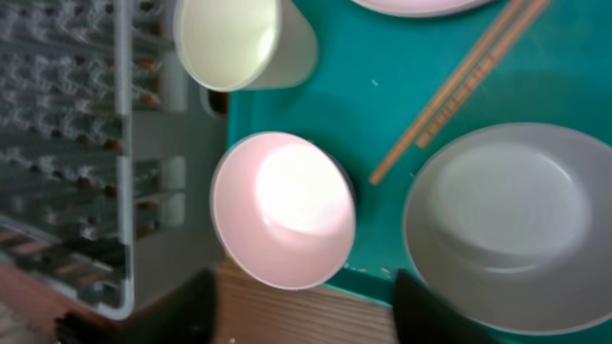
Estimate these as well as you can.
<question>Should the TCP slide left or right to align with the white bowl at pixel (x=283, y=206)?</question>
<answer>I'm going with left.</answer>
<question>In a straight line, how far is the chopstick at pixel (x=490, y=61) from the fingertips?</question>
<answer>approx 19.5 centimeters</answer>
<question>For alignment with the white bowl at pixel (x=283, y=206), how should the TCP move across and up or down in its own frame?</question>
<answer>You'd move 1.9 centimeters to the left and 7.4 centimeters down.</answer>
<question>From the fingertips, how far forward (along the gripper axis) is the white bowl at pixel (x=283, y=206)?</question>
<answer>Around 16.9 centimeters to go.</answer>
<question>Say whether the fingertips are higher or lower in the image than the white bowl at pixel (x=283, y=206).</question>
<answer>In the image, the fingertips appear lower than the white bowl at pixel (x=283, y=206).</answer>
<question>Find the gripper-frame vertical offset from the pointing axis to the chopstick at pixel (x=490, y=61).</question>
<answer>The TCP, moving up or down in gripper coordinates to center on the chopstick at pixel (x=490, y=61), needs to go 5.2 centimeters up.</answer>
